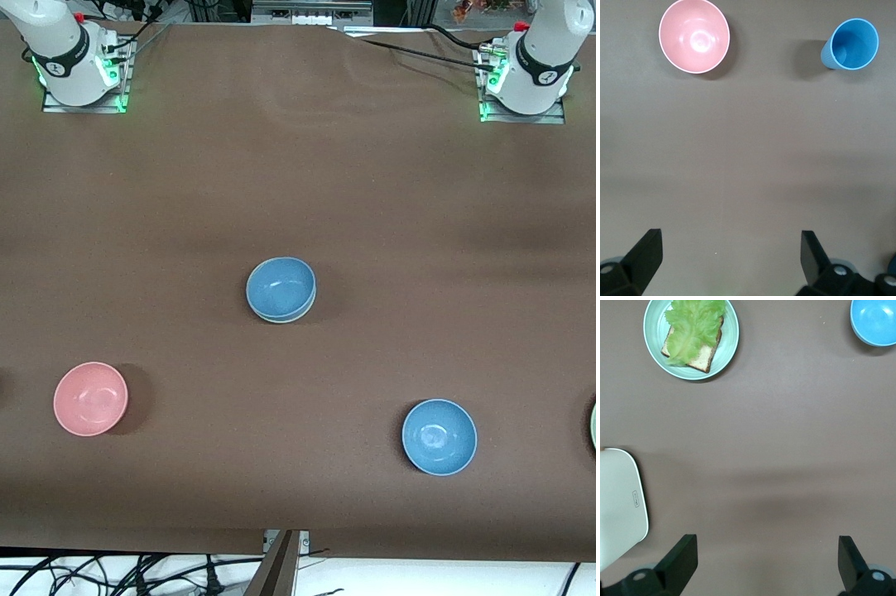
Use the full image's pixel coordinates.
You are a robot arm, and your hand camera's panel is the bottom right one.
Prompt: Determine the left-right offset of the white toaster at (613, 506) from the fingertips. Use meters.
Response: 0.318m to the left.

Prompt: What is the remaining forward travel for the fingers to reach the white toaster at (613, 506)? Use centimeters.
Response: 28.5cm.

